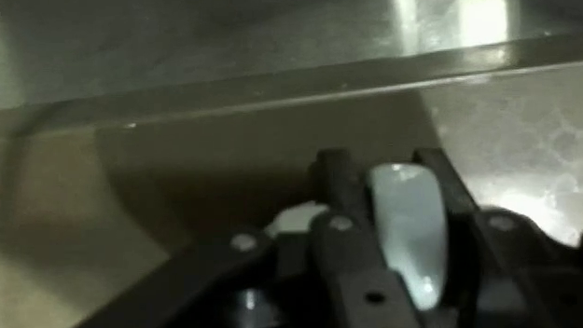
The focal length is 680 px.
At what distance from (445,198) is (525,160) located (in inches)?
2.41

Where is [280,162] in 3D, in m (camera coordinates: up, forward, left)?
(0.000, 0.195, 0.003)

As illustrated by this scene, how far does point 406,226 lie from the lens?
142mm

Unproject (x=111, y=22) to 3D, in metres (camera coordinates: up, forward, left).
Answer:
(0.065, 0.309, 0.083)

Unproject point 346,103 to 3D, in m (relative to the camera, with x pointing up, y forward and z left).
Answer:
(0.016, 0.186, -0.015)

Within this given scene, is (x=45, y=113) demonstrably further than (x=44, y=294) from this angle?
No

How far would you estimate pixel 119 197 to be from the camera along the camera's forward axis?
0.663ft

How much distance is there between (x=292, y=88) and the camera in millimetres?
191

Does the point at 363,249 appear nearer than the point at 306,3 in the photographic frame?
Yes

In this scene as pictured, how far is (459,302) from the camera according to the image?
0.465 feet

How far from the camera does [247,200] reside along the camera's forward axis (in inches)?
7.95

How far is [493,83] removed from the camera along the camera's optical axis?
0.602ft

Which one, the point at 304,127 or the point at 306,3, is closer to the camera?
the point at 304,127

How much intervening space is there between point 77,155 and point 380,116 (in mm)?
87

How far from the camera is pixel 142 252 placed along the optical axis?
0.21 meters

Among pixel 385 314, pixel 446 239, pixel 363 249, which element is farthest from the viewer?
pixel 446 239

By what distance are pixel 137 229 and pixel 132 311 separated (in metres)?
0.11

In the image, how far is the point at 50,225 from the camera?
0.681 ft

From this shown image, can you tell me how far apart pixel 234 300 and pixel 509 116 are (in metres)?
0.11

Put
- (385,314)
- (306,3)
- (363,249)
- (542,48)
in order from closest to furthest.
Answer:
(385,314) → (363,249) → (542,48) → (306,3)

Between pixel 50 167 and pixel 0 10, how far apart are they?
0.589 feet

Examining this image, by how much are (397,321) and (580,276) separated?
32 millimetres

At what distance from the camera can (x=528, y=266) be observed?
0.11 m
